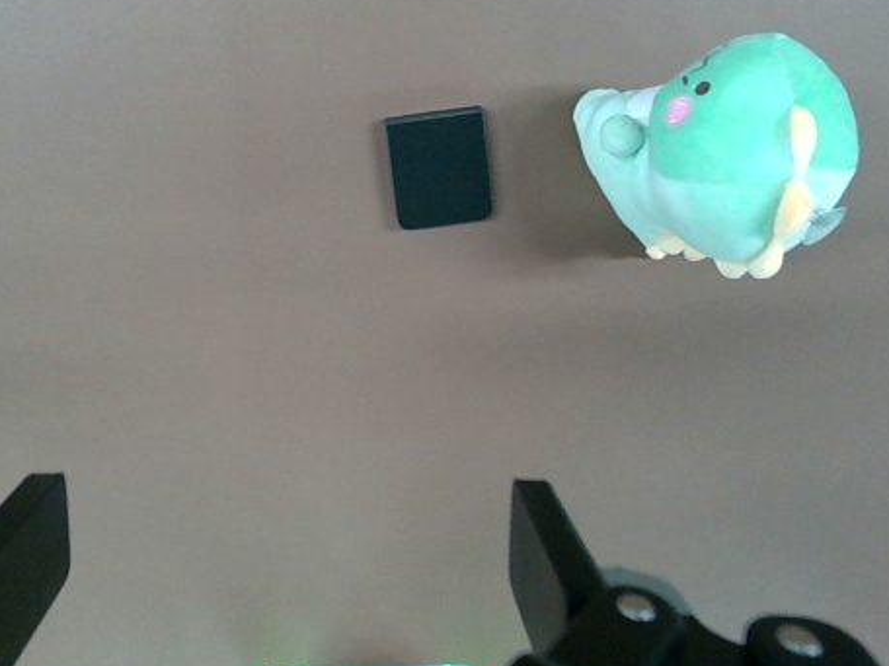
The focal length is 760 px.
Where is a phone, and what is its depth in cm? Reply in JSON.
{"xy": [439, 166], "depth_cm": 56.4}
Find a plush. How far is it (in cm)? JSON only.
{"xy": [722, 154], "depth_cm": 39.5}
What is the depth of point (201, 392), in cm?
60.8
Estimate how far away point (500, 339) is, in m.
0.598
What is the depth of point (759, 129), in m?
0.386
